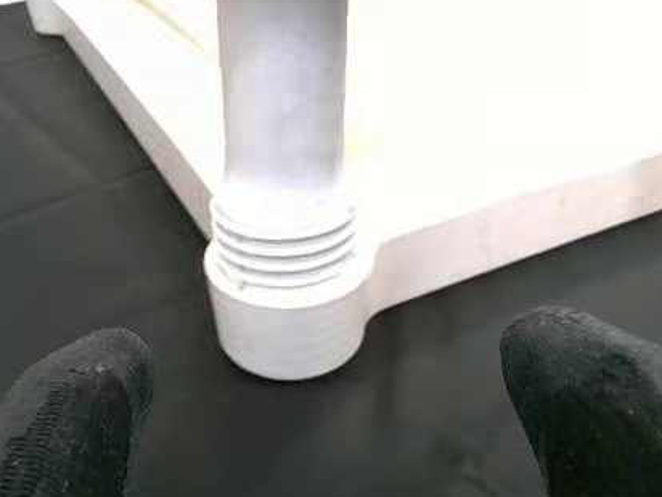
### Not the pixel distance, the real one: how far is the spot at (90, 197) from the spot at (105, 148)?
48 mm

### Compute the norm of the vector from the spot at (614, 481) to the spot at (426, 484).
122 mm

### Is the distance from the camera to the spot at (277, 451) smaller than the distance from the camera to the spot at (105, 256)? Write 1 for yes and 0 for no.
1

### How much extra depth does the spot at (90, 197) have over the spot at (426, 484)?
121 mm

